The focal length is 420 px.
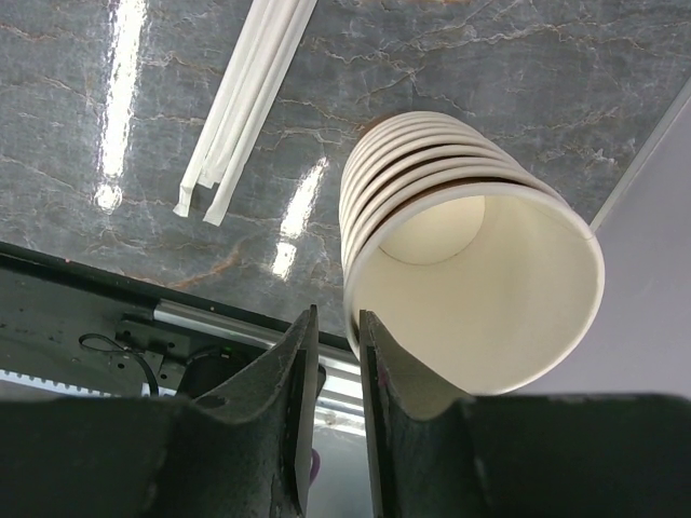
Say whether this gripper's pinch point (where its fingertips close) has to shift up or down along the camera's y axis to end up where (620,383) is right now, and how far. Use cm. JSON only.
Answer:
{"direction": "down", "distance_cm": 8.1}

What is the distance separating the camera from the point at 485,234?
21.3cm

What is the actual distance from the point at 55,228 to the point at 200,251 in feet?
0.386

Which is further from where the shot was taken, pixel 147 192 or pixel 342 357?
pixel 342 357

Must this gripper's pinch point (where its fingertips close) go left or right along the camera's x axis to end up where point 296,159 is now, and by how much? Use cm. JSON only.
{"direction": "left", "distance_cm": 3.5}

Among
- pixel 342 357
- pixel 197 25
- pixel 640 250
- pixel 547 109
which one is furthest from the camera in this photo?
pixel 342 357

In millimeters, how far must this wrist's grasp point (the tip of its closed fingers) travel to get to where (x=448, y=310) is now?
73

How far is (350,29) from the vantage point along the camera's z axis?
29.0 cm

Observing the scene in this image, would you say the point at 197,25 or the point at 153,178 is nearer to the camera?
the point at 197,25

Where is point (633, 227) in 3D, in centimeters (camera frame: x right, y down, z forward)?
(24.4, -2.8, 35.3)

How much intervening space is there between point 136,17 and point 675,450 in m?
0.347

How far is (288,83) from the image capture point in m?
0.304

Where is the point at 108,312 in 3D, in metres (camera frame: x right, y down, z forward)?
(-0.214, 0.048, 0.382)

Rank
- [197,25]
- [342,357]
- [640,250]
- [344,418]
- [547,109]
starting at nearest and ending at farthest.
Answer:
[197,25], [547,109], [640,250], [342,357], [344,418]

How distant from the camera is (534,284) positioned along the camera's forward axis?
17.0 centimetres

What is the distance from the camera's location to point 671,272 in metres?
0.326

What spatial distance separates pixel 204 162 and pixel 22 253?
18.4 cm

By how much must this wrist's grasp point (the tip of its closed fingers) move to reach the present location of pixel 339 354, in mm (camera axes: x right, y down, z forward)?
(-2, 73, 268)

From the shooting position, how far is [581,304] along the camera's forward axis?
0.145 m

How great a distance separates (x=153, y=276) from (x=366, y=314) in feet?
0.952

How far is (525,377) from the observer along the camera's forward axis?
0.155 m

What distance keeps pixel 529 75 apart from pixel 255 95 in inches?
7.92

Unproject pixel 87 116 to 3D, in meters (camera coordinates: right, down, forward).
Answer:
(-0.188, -0.106, 0.307)

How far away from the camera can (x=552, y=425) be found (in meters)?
0.033

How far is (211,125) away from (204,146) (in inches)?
0.64

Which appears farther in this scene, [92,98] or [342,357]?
[342,357]

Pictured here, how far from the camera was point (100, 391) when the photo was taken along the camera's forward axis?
42.0 cm
